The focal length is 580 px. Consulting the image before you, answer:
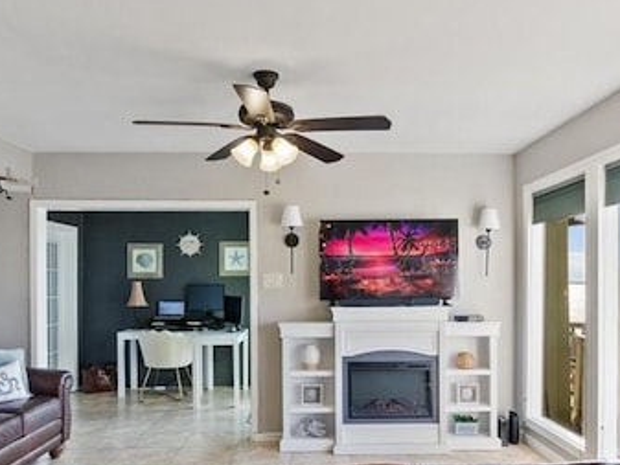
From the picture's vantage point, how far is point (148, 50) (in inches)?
114

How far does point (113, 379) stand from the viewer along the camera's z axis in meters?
6.93

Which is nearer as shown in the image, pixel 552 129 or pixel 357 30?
pixel 357 30

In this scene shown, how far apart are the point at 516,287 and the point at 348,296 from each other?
4.85 ft

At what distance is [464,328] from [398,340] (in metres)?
0.56

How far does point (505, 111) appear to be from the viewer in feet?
12.7

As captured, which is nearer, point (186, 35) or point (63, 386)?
point (186, 35)

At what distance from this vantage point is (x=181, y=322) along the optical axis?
6.99 metres

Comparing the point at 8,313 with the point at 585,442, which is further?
the point at 8,313

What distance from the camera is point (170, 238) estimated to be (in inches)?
288

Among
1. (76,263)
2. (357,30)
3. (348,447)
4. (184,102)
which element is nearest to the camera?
(357,30)

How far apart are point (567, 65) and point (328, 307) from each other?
2.66m

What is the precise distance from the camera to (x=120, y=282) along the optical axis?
287 inches

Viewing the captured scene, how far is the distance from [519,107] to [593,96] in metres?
0.44

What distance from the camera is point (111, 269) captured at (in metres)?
7.29

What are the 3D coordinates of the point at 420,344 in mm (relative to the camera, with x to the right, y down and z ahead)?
(891, 908, 4535)

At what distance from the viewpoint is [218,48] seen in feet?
9.40

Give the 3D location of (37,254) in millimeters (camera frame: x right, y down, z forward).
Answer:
(-2317, 202, 4975)

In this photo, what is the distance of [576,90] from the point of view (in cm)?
345

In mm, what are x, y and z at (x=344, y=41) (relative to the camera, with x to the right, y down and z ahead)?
(168, -888, 2785)

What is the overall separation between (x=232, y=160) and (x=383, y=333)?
6.36ft

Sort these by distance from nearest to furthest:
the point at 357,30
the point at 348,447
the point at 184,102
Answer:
the point at 357,30
the point at 184,102
the point at 348,447

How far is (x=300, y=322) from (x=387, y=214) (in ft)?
3.89
